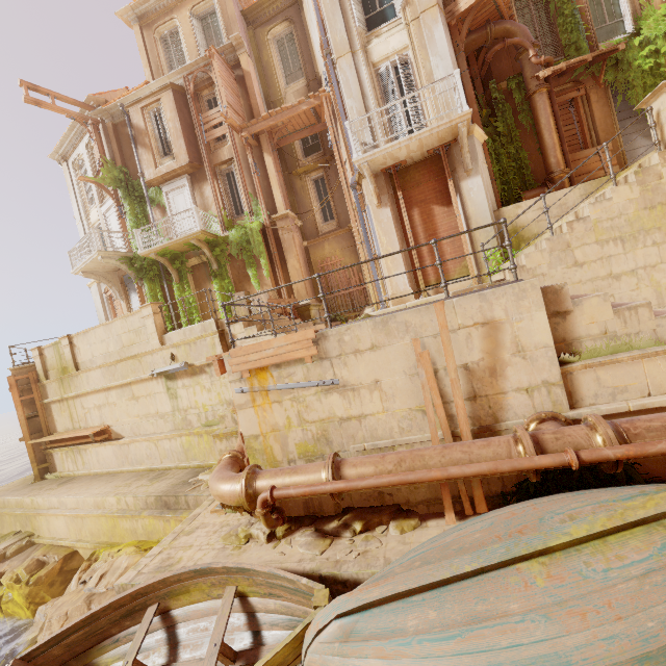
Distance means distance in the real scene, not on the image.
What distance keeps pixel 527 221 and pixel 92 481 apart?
1726cm

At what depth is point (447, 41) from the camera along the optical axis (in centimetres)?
1000

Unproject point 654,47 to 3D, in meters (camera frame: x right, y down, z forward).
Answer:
(10.35, -9.21, 10.73)

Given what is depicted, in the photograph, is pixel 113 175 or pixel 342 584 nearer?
pixel 342 584

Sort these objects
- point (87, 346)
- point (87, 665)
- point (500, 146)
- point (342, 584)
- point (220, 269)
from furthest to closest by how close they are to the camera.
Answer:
point (220, 269), point (87, 346), point (500, 146), point (87, 665), point (342, 584)

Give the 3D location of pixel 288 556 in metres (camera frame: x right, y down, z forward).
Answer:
(-0.70, 3.55, 5.29)

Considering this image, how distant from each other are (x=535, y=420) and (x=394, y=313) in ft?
8.57

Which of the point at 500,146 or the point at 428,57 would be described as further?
the point at 500,146

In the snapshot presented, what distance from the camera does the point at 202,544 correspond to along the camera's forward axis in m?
6.25

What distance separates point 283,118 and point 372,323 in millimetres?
13495

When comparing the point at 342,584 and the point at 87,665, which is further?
the point at 87,665

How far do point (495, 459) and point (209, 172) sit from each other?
57.3 feet

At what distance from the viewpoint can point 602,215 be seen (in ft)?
23.7

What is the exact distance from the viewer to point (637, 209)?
23.2 feet

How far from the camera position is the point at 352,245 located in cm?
1656

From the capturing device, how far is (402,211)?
10.4 m

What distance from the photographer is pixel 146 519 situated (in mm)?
9383

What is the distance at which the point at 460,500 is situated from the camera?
5.36m

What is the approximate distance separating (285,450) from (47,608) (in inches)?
389

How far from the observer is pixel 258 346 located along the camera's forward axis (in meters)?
5.98

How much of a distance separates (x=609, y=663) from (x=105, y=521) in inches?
485

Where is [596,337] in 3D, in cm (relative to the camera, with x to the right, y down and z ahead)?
(390, 7, 492)

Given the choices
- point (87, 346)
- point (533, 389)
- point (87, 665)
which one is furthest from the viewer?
point (87, 346)
